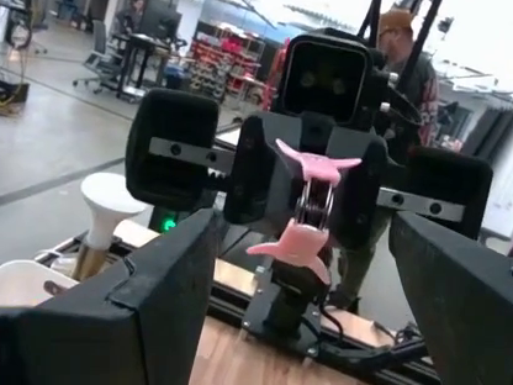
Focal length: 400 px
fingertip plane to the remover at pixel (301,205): 0.022 m.
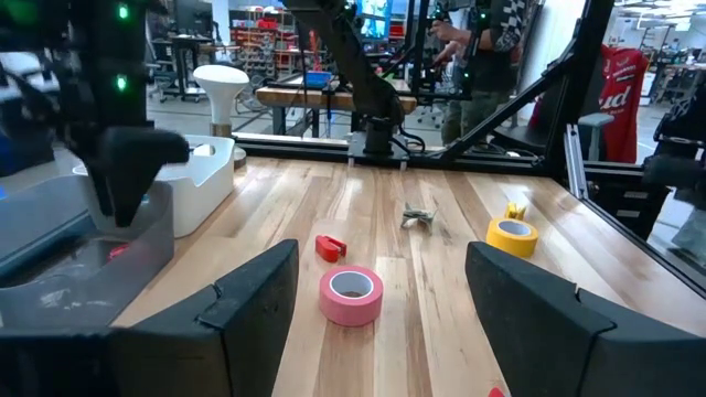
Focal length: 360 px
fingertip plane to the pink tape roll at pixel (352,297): 0.178 m.
